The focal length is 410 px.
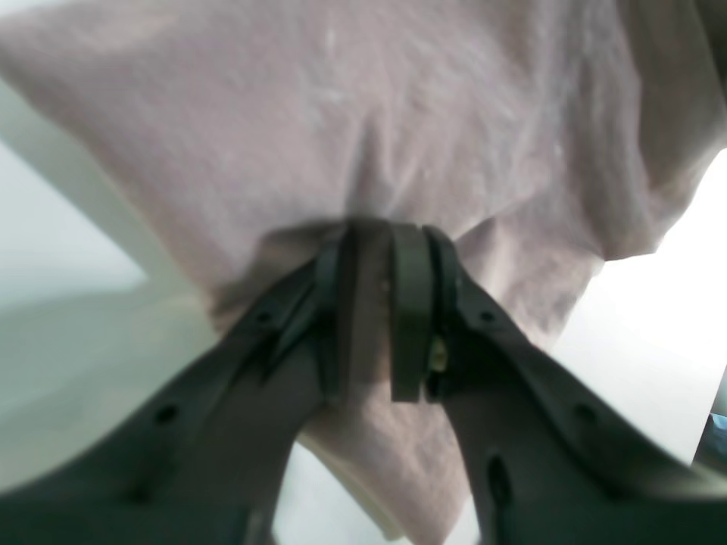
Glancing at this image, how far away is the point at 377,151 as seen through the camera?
0.122 metres

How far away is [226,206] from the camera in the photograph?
0.101 meters

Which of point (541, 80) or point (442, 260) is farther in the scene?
point (541, 80)

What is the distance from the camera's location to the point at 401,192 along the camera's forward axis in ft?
0.418

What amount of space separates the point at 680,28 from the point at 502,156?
12.1 centimetres

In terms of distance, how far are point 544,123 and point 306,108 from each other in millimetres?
100

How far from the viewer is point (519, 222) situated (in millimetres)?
157

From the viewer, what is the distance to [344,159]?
117 millimetres

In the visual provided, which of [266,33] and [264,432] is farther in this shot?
[266,33]

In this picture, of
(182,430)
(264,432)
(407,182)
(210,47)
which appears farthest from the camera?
(407,182)

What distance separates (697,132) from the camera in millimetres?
188

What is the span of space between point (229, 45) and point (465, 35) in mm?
82

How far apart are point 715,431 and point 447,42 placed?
148.2 centimetres

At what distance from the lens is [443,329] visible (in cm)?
8.8

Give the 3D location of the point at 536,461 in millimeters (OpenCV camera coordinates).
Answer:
(26, 28, 59)

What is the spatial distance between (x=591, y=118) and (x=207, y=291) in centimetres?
16.2

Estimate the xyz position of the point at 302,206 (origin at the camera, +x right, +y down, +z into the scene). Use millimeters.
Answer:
(-16, -18, 112)

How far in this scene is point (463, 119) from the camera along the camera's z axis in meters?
0.139

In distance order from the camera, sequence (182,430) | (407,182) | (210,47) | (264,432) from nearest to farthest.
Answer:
(182,430) < (264,432) < (210,47) < (407,182)

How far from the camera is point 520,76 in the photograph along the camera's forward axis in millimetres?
152

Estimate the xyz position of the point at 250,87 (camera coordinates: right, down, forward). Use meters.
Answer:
(-0.028, -0.046, 0.104)

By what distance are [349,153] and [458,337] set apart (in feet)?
0.208

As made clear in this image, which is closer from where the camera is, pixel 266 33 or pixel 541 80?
pixel 266 33
